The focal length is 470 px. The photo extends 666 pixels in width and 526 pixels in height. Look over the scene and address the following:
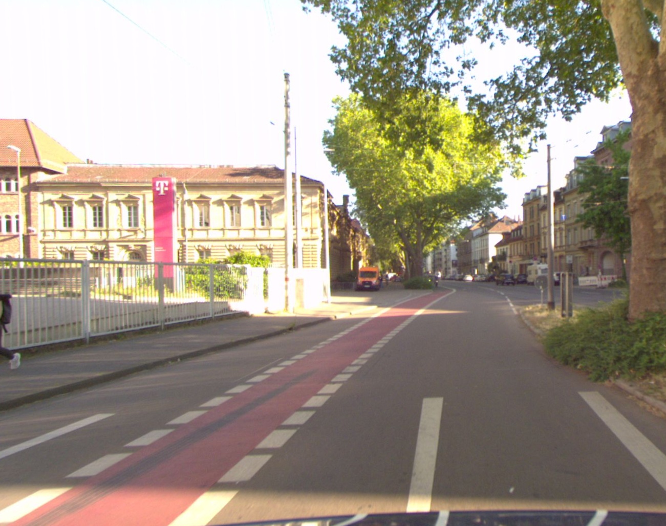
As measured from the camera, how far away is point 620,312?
272 inches

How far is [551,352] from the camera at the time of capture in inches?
300

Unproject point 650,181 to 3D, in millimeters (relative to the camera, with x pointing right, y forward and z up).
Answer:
(4772, 6140, 1241)

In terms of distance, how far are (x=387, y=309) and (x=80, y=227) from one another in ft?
116

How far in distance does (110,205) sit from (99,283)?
2440 cm

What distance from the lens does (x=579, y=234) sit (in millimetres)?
57862

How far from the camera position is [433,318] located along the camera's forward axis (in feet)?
57.1

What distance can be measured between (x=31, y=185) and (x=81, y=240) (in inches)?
248

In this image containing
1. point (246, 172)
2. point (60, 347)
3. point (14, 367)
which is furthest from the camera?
point (246, 172)

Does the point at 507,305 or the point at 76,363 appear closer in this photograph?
the point at 76,363

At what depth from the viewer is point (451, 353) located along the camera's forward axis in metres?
9.66

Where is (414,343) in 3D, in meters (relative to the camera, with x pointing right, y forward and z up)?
(2.15, 11.51, -2.03)

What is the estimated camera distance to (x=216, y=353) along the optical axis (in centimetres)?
1207

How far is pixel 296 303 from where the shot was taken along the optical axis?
23544 mm

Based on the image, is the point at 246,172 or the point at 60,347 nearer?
the point at 60,347

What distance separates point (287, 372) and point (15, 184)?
48758 millimetres

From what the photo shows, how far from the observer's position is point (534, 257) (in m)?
66.3

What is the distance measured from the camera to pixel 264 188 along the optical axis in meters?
46.1

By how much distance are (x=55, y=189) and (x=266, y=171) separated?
698 inches

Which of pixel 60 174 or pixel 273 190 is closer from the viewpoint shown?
pixel 273 190

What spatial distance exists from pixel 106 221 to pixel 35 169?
7355 mm

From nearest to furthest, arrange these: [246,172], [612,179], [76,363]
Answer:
[76,363] < [612,179] < [246,172]

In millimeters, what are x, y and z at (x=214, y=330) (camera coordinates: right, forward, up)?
(-3366, 15547, -2115)
